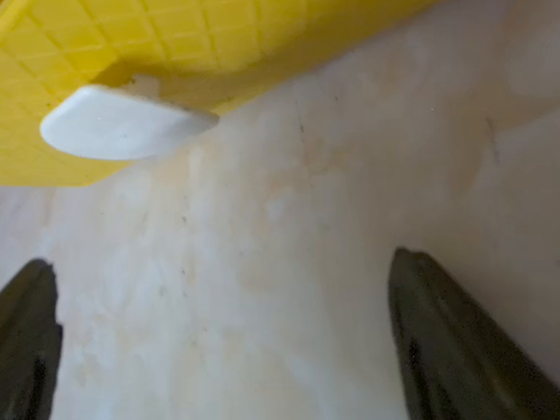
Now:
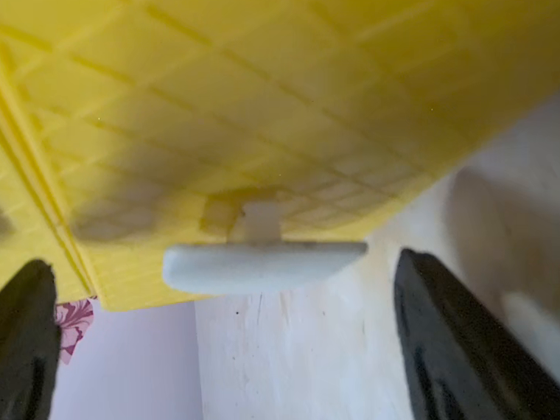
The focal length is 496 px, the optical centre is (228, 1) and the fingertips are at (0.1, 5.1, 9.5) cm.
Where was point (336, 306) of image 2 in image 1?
[118, 204]
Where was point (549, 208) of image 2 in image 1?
[336, 112]
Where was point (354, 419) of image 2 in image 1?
[112, 293]
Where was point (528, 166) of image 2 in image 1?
[326, 88]
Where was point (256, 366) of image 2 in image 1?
out of view
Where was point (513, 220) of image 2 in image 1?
[308, 122]
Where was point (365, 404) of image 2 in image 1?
[129, 276]
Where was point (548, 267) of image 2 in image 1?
[323, 150]
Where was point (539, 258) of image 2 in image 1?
[318, 145]
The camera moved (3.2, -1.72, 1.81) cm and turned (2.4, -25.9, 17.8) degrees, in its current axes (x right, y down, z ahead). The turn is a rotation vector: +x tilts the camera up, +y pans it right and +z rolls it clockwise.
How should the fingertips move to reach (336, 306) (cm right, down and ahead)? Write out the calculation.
Same point in image 1: (118, 204)
Lens distortion: small
Corrected for the turn = (118, 204) rotated by (-2.4, 25.9, -17.8) degrees = (418, 225)
Shift in x = 418 − 336 = 82 px
Pixels from centre = 418 − 228 = 190 px
Depth = (focal length × move right − pixels from centre × move ahead) ÷ shift = (496 × 3.2 − 190 × 1.81) ÷ 82 = (1587.2 − 343.9) ÷ 82 = 1243.3 ÷ 82 = 15.2 cm
Right of the camera ≈ 3.3 cm
Down from the camera ≈ 8.7 cm
From the fingertips = (right, down, depth) − fingertips = (3.3, 8.7, 15.2) − (0.1, 5.1, 9.5) = (3.2, 3.6, 5.7) cm
Would closing now pinch that exact spot? no
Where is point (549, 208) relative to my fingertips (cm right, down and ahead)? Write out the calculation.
Same point in image 1: (336, 112)
Lens distortion: small
Corrected for the turn = (336, 112) rotated by (-2.4, 25.9, -17.8) degrees = (662, 76)
Shift in y = 76 − 208 = -132 px
Pixels from centre = 76 − 1 = 75 px
Depth = (focal length × move down − pixels from centre × move ahead) ÷ shift = (496 × (-1.72) − 75 × 1.81) ÷ (-132) = (-853.12 − 135.75) ÷ (-132) = -988.87 ÷ (-132) = 7.5 cm
Right of the camera ≈ 4.9 cm
Down from the camera ≈ 2.9 cm
From the fingertips = (right, down, depth) − fingertips = (4.9, 2.9, 7.5) − (0.1, 5.1, 9.5) = (4.8, -2.2, -2.0) cm
Would closing now pinch that exact spot? no
